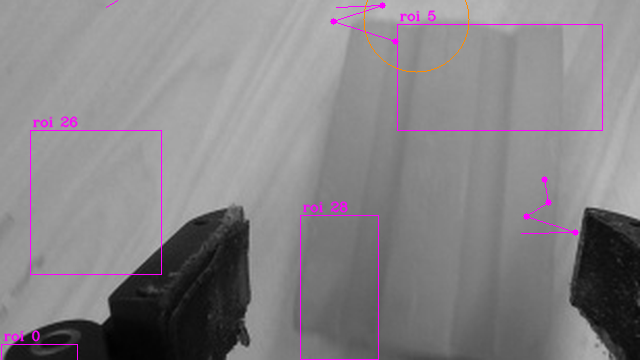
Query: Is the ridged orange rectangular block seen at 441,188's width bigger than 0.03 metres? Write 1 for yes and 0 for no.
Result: 1
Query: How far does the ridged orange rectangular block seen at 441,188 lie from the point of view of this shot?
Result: roughly 0.131 metres
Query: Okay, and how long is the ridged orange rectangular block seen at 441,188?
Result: roughly 0.102 metres
